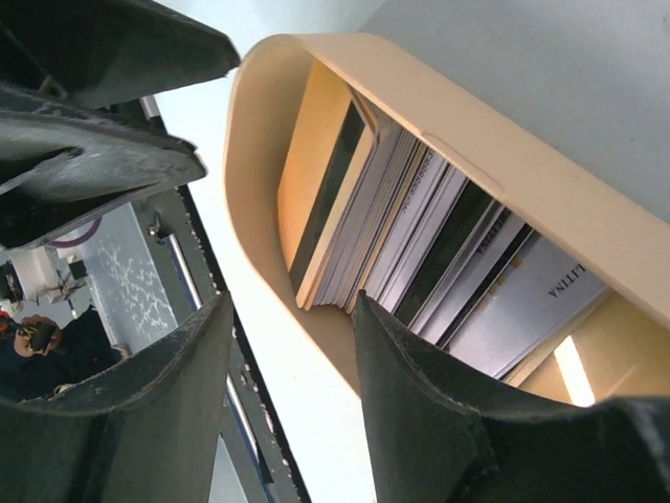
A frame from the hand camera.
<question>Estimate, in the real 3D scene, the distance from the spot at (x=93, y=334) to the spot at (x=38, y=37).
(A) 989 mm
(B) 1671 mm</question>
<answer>(A)</answer>
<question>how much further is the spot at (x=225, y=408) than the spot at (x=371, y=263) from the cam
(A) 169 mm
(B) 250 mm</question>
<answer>(B)</answer>
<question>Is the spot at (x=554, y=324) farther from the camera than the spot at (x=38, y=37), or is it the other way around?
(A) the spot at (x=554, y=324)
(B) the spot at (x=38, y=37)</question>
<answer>(B)</answer>
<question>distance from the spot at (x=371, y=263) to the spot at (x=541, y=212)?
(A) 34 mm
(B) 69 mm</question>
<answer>(B)</answer>
